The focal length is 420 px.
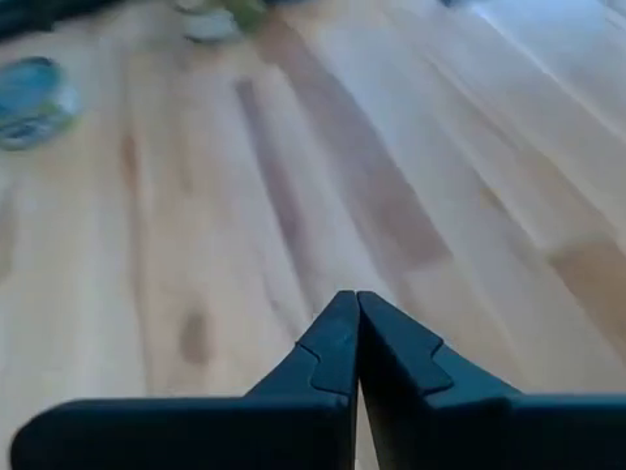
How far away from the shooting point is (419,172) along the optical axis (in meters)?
0.27

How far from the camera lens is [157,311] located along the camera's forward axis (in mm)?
248

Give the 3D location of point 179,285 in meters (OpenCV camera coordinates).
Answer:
(-0.080, 0.030, 0.256)

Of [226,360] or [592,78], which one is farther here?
[592,78]

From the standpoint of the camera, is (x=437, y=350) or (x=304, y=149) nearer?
(x=437, y=350)

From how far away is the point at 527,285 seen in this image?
0.22 metres

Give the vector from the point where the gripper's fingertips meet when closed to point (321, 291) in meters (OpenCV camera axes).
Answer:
(-0.008, 0.013, 0.129)

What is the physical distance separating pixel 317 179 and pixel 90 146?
0.652 ft

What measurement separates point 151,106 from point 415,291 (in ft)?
0.91

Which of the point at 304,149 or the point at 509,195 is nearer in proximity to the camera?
the point at 509,195

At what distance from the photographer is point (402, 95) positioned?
1.051ft

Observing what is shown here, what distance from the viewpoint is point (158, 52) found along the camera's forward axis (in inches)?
16.43

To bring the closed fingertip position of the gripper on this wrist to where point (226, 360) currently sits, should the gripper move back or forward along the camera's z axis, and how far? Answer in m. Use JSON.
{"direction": "forward", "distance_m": 0.115}

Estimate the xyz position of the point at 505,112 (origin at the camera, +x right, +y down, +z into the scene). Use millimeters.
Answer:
(135, -85, 292)

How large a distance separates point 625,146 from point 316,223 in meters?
0.20

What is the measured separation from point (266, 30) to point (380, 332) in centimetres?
39.4

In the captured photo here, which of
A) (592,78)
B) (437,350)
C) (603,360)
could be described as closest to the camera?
(437,350)

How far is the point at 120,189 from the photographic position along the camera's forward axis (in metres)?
0.31

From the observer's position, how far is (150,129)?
34.8 centimetres

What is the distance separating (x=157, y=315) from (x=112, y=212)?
9.8cm

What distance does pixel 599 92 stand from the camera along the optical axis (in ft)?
0.95

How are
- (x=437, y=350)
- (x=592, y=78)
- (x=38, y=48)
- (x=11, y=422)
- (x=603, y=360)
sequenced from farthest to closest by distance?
(x=38, y=48) > (x=592, y=78) > (x=11, y=422) > (x=603, y=360) > (x=437, y=350)

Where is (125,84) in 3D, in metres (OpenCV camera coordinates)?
(-0.174, -0.140, 0.394)

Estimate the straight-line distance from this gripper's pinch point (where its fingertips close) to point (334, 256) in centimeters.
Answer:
14.0

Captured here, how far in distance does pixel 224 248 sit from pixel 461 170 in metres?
0.16

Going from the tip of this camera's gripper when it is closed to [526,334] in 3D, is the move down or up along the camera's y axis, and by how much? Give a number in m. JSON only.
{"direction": "down", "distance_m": 0.031}

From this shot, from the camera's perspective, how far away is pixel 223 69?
38.0 cm
